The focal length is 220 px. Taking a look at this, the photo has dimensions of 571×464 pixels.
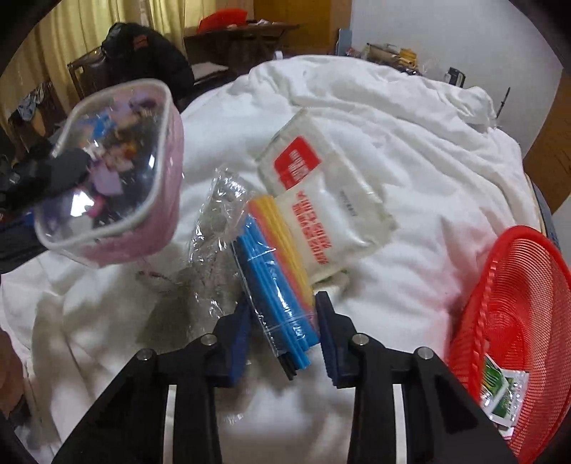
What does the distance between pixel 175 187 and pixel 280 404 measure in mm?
145

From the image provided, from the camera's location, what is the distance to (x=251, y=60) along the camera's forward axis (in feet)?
4.321

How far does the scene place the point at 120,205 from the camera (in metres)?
0.063

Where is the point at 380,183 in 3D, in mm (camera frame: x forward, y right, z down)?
(236, 113, -67)

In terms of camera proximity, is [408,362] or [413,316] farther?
[413,316]

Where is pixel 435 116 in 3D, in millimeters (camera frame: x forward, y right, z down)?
(361, 350, -287)

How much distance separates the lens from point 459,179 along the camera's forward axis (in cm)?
25.6

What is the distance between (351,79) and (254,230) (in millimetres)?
540

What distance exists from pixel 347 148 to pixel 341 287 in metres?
0.179

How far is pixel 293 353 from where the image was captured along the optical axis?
0.089m

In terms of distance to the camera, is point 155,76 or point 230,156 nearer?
point 230,156

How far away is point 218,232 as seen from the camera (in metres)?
0.176

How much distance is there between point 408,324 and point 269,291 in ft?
0.407

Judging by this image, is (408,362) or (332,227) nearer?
(408,362)

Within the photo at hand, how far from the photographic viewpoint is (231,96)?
46.5cm

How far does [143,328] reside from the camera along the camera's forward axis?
13.1 centimetres

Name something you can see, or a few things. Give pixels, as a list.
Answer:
- crumpled clear wrapper (218, 221)
- red mesh basket (518, 321)
- dark jacket (142, 53)

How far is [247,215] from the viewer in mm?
127
